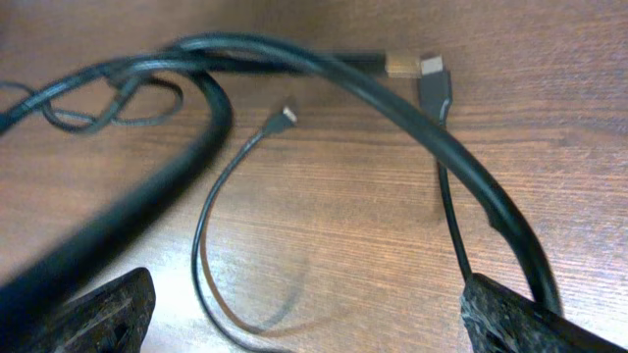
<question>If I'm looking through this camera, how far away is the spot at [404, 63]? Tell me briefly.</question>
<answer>Looks like 0.229 m.</answer>
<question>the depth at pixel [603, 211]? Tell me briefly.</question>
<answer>About 0.177 m from the camera.</answer>
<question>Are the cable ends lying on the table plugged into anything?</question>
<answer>No, the visible ends on the table are loose and not plugged in.</answer>
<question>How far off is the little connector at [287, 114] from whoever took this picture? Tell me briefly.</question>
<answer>Roughly 0.275 m from the viewpoint.</answer>
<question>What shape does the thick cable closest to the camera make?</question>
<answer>It makes a large curved arch across the view.</answer>
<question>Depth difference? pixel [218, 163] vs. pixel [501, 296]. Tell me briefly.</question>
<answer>Just about 0.233 m.</answer>
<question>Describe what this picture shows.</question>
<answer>Several black cables with small connectors lie on a brown wood-grain surface, with a thick blurry cable looping close to the camera and dark gripper fingers at the bottom edge.</answer>
